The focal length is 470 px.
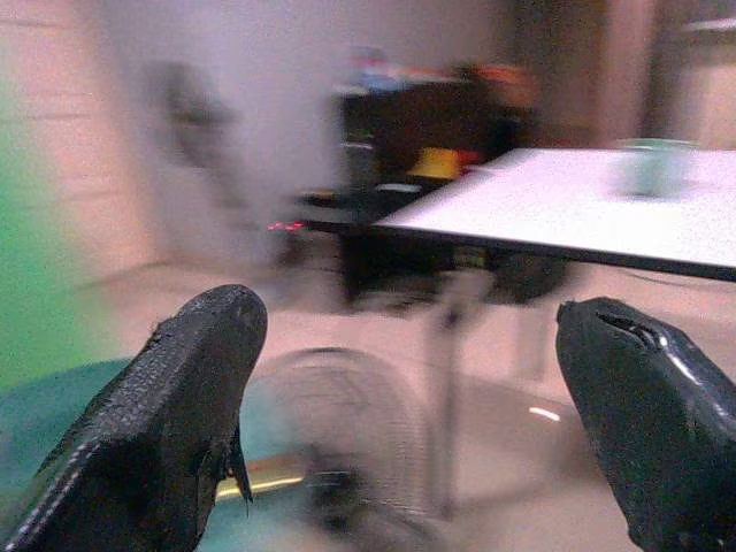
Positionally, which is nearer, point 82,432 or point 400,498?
point 82,432

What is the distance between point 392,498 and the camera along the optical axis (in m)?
0.93

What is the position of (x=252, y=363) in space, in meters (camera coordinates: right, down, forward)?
(-0.024, 0.017, 0.094)

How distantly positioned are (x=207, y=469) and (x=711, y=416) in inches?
2.83

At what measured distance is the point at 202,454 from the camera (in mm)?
71

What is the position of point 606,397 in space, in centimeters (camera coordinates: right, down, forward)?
(4.1, 2.1, 8.1)

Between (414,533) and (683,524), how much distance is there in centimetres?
93.6

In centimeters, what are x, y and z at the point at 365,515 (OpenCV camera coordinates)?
(-1.4, 44.9, 87.7)

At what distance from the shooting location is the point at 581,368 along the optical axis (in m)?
0.09

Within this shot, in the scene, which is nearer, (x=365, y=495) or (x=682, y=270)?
(x=682, y=270)

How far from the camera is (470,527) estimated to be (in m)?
0.88

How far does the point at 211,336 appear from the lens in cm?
7.5

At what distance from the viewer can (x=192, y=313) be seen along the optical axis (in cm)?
8.2

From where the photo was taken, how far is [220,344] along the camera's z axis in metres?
0.08

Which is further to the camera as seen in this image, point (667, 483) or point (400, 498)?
point (400, 498)

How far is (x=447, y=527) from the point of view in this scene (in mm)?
886

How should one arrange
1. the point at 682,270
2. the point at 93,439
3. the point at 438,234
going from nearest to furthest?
the point at 93,439 → the point at 682,270 → the point at 438,234

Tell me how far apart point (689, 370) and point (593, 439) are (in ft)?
0.08

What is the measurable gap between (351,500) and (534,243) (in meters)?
0.59

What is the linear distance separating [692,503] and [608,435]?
19 mm

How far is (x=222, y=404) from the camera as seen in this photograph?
7.7cm

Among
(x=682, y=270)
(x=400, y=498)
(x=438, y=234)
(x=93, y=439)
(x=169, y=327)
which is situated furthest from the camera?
(x=400, y=498)

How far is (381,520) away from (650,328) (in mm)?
930
